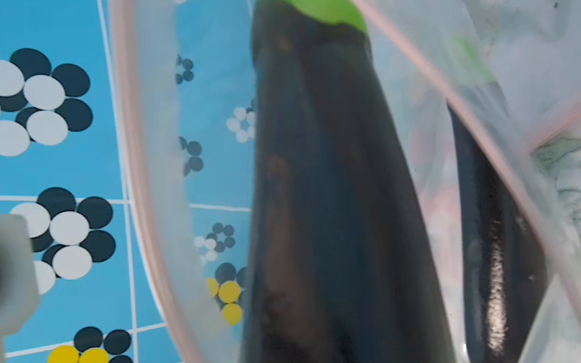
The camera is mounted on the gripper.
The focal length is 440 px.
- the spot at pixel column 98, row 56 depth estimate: 571 mm
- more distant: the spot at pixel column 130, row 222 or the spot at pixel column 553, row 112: the spot at pixel column 130, row 222
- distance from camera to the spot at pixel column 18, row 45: 540 mm
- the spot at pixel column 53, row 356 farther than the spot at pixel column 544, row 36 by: 299 mm
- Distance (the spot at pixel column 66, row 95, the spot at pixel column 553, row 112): 509 mm
